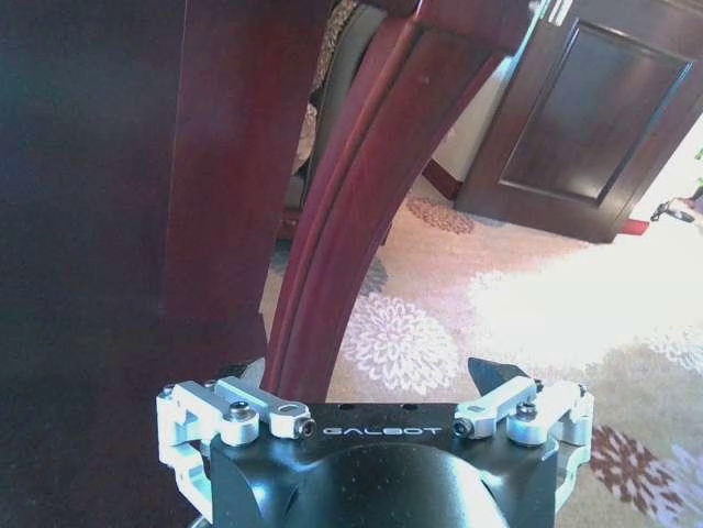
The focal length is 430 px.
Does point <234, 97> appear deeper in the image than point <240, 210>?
No

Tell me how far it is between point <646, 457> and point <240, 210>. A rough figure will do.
Roughly 1.03 m.

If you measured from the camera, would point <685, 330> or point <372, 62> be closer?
I'd say point <372, 62>.

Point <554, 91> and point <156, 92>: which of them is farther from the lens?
Point <554, 91> is the more distant one.

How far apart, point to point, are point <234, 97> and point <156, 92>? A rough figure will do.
They're about 0.11 m apart.

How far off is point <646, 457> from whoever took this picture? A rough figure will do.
Maybe 0.96 m.

